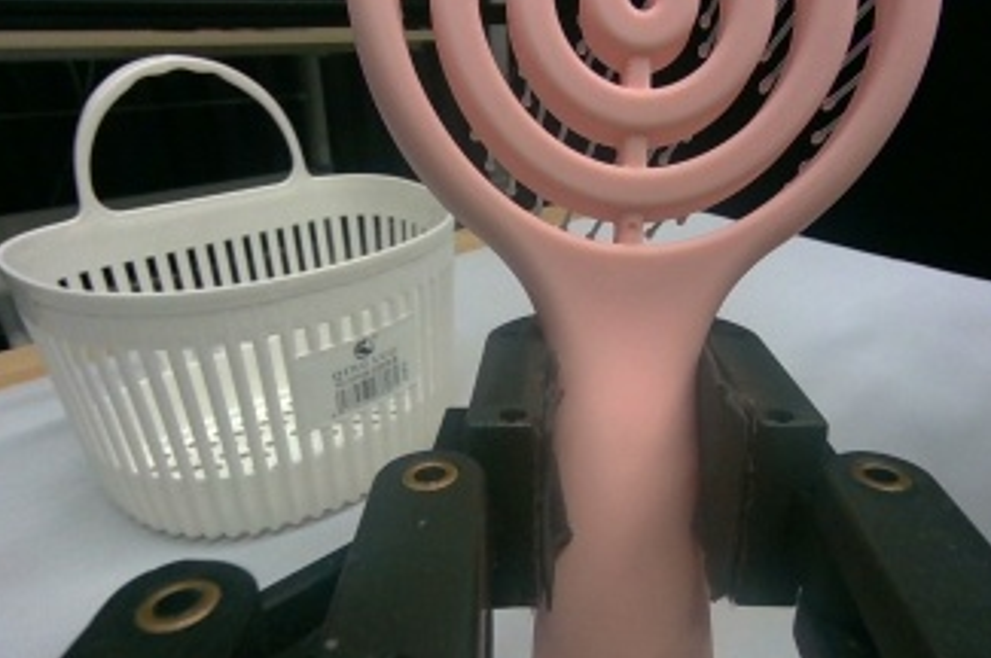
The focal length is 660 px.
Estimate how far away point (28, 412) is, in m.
0.316
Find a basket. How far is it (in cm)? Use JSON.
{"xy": [239, 312], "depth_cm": 19.8}
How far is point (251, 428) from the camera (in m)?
0.219
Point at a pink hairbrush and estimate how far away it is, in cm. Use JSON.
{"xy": [821, 44], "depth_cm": 7.3}
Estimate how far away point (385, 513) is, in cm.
6.4
